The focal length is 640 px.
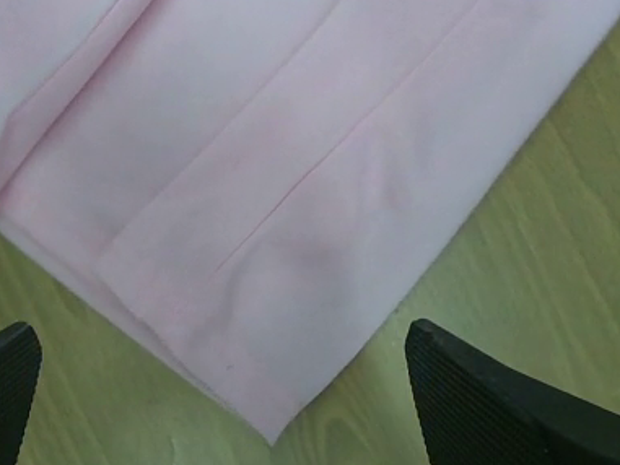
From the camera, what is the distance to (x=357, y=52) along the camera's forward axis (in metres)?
0.252

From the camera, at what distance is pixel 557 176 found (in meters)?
0.258

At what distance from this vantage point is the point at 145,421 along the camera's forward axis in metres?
0.251

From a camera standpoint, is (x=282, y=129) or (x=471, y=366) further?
(x=282, y=129)

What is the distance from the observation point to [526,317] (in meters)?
0.258

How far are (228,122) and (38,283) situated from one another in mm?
100

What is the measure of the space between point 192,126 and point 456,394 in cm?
16.6

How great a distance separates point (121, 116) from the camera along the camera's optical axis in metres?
0.248

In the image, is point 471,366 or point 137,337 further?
point 137,337

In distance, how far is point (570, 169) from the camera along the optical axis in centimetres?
25.8

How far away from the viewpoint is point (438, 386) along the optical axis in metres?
0.130

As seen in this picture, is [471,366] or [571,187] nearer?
[471,366]

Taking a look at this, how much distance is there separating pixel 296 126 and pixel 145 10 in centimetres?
7.5

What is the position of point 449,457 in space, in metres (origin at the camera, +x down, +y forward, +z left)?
(0.043, 0.122, -0.026)

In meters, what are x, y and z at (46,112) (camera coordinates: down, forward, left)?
(-0.048, 0.246, 0.105)

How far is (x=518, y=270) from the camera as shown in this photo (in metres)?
0.258

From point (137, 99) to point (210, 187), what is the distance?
0.045 meters

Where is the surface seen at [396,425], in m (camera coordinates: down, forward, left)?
(0.077, 0.256, -0.034)

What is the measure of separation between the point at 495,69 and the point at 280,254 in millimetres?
108

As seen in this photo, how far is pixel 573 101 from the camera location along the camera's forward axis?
257 millimetres

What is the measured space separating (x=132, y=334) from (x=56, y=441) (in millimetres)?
55
